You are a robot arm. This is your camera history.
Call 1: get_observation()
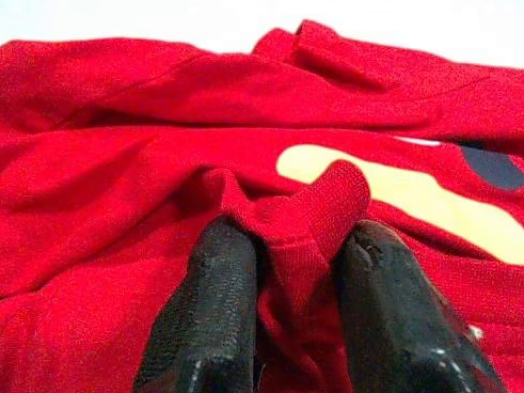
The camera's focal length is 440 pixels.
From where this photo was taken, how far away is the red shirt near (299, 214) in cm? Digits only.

8.4

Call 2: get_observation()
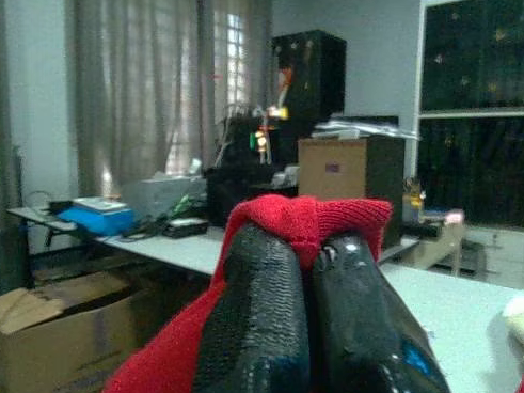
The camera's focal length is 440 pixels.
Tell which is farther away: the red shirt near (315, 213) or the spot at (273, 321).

red shirt near (315, 213)

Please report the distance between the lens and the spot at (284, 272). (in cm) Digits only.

6.9

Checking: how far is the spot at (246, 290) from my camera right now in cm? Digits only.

6.6

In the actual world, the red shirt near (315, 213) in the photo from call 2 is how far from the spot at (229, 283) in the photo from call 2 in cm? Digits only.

2.1

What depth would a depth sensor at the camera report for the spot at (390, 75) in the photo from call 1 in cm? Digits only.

19.8

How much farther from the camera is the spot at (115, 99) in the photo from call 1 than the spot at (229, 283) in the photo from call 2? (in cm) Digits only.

7.0

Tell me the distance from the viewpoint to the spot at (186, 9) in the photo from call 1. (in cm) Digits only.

25.3

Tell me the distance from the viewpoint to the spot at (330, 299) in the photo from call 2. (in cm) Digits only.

6.9

